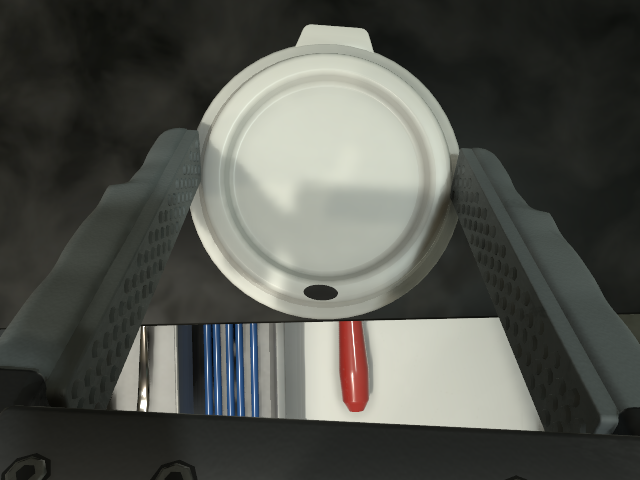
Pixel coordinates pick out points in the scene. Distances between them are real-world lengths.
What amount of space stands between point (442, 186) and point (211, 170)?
0.070 meters

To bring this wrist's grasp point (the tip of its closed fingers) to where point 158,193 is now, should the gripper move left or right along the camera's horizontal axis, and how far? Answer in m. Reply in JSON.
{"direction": "left", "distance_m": 0.041}

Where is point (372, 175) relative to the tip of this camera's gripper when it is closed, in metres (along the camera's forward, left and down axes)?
(0.001, -0.014, 0.004)

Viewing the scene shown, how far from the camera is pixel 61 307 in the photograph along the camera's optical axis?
0.090 meters

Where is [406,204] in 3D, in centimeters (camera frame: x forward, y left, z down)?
(16.8, -2.7, -1.1)

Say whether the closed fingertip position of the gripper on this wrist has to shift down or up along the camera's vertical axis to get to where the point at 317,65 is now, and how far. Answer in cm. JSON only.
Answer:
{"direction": "up", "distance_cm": 2.9}

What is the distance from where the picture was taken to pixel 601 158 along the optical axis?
29.1cm

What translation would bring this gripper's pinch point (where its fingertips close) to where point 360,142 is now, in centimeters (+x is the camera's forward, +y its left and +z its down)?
(0.1, -1.0, -0.7)

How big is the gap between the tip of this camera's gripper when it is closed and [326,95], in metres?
0.021

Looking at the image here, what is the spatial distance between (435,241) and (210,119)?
8.2cm

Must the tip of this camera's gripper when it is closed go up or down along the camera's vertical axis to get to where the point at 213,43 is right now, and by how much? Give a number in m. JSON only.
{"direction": "up", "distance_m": 0.081}

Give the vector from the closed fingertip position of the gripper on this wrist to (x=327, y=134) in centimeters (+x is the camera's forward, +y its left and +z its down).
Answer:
(0.1, 0.0, -0.9)

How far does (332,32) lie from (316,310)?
9.0 cm

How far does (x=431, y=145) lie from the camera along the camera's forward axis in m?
0.164

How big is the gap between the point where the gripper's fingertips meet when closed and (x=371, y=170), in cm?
1.4

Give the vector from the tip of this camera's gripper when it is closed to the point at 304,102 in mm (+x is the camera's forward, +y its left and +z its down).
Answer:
(0, 7, -19)

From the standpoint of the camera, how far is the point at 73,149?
0.284m

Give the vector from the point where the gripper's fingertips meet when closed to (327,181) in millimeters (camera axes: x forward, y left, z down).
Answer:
(1, 0, 6)

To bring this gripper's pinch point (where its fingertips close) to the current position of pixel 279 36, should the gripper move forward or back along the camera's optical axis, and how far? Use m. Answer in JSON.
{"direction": "forward", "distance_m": 0.119}

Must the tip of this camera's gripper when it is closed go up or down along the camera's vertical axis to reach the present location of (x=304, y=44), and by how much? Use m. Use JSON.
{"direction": "up", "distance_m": 0.039}
